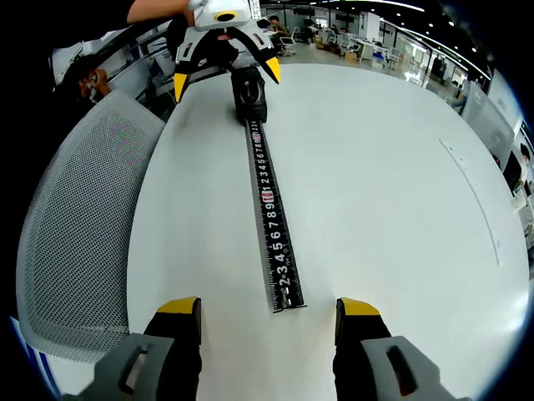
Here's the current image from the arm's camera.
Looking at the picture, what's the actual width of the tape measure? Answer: 26mm.
